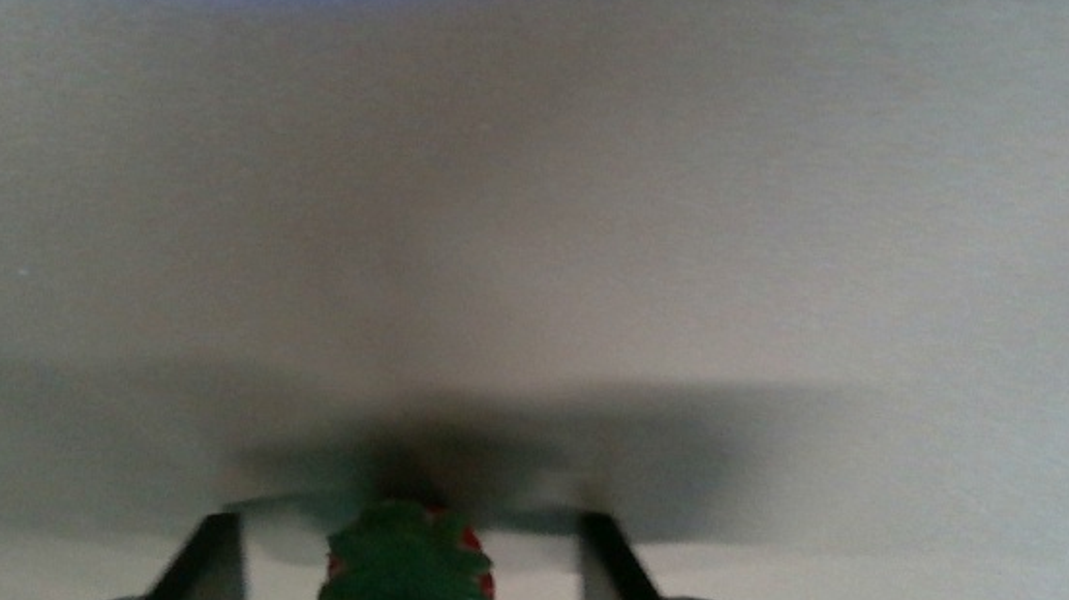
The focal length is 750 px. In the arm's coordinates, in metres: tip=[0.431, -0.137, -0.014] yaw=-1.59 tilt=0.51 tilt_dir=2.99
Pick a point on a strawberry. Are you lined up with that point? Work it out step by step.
Strawberry: pixel (407, 589)
Spot straight below the gripper: (412, 540)
Error right in the image ≈ 0.003 m
Error up in the image ≈ 0.023 m (measured parallel to the ground, though from here the point appears below the landing spot)
Image right, in the arm's axes = (cos(yaw), sin(yaw)) = (cos(-1.59), sin(-1.59)) = (-0.019, -1.000)
Image up, in the arm's axes = (-sin(yaw), cos(yaw)) = (1.000, -0.019)
Move = error right · image right + error up · image up = 0.003 · (-0.019, -1.000) + 0.023 · (1.000, -0.019) = (0.023, -0.003) m
Target = tip + move = (0.431, -0.137) + (0.023, -0.003) = (0.454, -0.140) m
Length of the move = √(0.023² + (-0.003)²) = 0.023 m
Lined up (within 0.02 m)? 0.023 ≥ 0.02, so no
